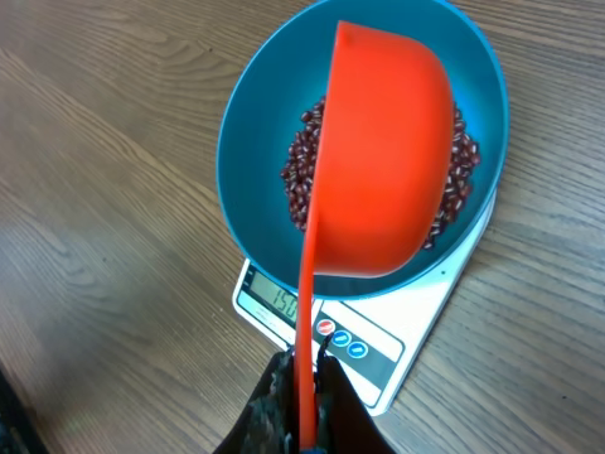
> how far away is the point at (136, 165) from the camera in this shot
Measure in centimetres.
Around 45.7 centimetres.
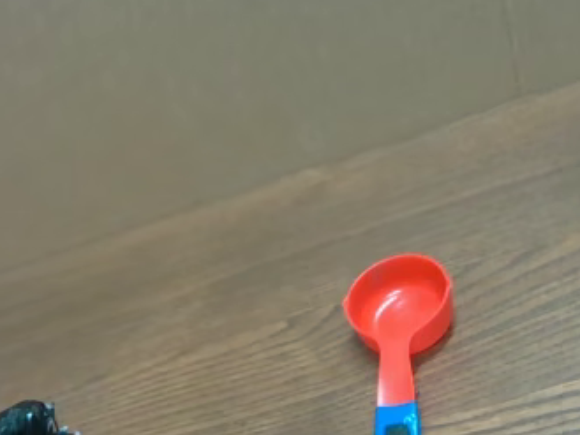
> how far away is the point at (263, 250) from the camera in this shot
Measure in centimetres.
Around 50.3 centimetres.
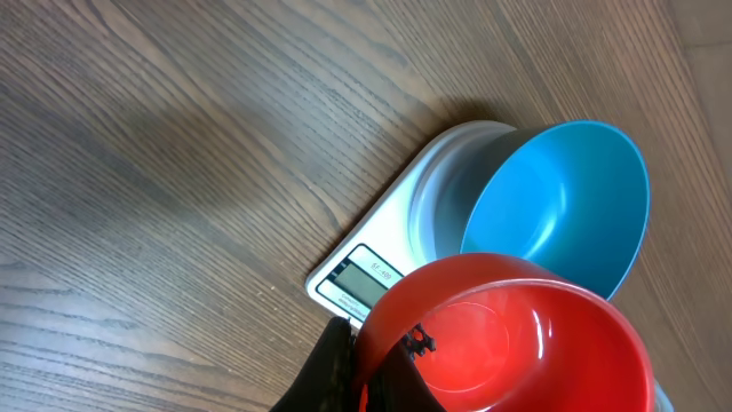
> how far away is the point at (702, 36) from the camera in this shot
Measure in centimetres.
Around 36.8 centimetres.
